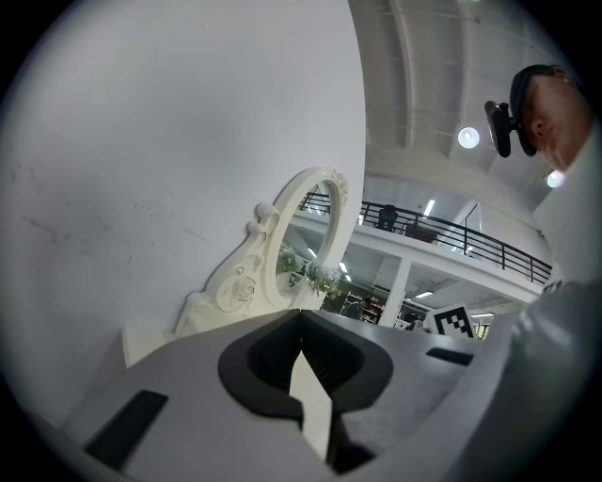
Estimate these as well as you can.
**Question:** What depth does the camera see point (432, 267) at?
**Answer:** 2292 millimeters

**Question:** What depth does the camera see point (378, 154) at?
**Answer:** 4091 millimeters

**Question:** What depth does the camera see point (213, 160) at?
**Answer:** 247 millimeters

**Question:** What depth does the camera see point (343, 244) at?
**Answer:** 1235 millimeters

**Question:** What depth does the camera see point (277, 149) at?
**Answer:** 370 millimeters

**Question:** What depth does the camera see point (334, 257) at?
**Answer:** 1003 millimeters

